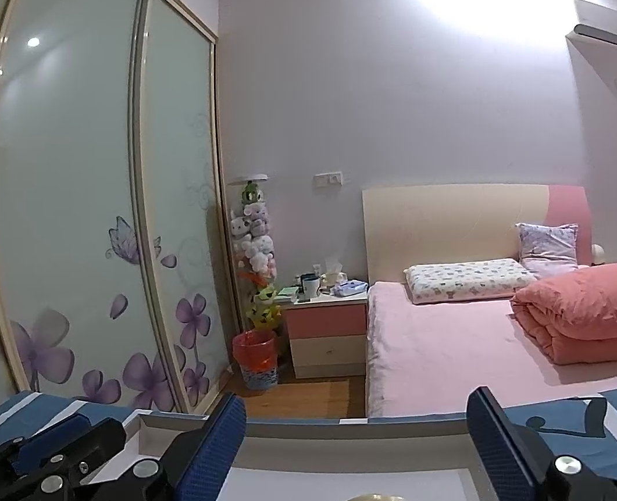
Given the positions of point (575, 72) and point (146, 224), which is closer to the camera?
point (146, 224)

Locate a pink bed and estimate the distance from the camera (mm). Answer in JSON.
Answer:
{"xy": [474, 342], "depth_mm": 1147}

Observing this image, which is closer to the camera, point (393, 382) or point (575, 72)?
point (393, 382)

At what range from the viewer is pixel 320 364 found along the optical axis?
76.11 inches

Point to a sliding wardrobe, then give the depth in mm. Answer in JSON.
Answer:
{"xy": [67, 214], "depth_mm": 1040}

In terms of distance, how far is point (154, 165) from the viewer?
156.9 cm

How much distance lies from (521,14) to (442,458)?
9.151 feet

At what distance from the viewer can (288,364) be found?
2.085 m

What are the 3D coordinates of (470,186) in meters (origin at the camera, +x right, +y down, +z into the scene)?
(0.943, -0.407, 1.967)

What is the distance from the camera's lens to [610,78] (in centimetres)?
170.6

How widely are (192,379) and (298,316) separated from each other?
661 millimetres

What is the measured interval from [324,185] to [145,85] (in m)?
1.220

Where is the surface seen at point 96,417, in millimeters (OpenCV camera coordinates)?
(-283, 199, 369)

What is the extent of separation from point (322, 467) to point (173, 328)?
1489mm

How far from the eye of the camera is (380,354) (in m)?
1.182

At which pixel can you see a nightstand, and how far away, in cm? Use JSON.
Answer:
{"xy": [326, 330], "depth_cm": 190.1}

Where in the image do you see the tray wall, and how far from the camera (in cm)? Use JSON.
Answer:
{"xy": [358, 428], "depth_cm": 26.8}

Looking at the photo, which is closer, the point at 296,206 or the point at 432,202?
the point at 432,202

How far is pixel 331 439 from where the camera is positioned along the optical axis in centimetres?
27.0

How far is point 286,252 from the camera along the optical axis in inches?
89.48

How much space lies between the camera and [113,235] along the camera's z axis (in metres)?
1.288
